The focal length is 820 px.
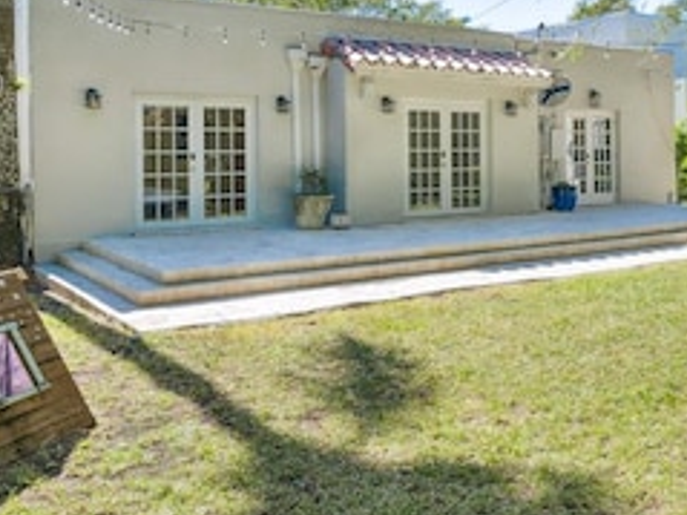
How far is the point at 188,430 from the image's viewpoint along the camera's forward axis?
19.8ft

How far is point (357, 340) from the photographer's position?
321 inches

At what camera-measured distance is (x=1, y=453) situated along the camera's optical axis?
5.64 metres

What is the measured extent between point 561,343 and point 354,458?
2.94 metres

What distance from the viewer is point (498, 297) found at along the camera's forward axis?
981cm

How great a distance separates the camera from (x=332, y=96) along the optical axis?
49.5 ft

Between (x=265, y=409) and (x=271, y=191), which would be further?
(x=271, y=191)

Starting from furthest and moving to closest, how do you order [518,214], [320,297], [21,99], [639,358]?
[518,214] → [21,99] → [320,297] → [639,358]

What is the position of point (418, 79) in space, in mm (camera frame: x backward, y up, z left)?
(-15352, 3355, -1460)

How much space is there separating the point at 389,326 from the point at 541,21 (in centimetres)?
982

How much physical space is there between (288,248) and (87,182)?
11.5 ft

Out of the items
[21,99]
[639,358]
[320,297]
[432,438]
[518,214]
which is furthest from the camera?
[518,214]

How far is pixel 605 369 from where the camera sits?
21.6 ft

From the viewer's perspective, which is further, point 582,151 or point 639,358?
point 582,151

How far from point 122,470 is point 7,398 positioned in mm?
944

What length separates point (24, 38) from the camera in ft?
44.1

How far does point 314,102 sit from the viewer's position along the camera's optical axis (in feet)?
49.8

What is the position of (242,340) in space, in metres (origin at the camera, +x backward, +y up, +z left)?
(-8.34, -0.75, 0.84)

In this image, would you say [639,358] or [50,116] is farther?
[50,116]

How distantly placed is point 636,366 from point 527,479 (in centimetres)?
238

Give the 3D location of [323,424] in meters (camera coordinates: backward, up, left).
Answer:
(-5.92, -1.11, 0.07)

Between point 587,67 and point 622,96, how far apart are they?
127cm

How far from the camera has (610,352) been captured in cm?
706
